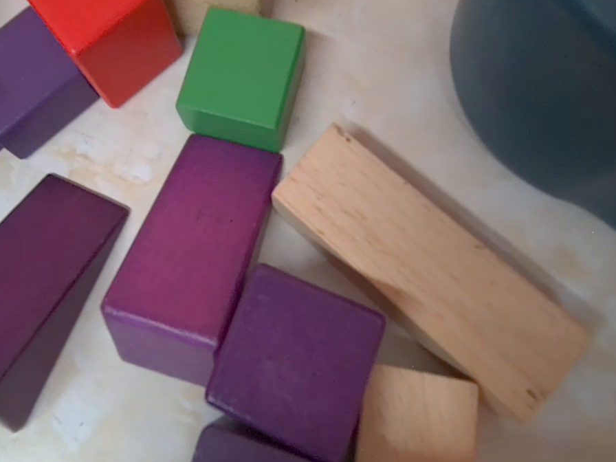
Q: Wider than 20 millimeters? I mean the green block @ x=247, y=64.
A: yes
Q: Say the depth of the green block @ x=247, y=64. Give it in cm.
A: about 12.6 centimeters
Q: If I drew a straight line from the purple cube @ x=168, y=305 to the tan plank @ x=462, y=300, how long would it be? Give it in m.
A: about 0.068 meters
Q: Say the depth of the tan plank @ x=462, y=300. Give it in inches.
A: about 4.2 inches
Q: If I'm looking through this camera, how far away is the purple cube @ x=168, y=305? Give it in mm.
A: about 106 millimeters
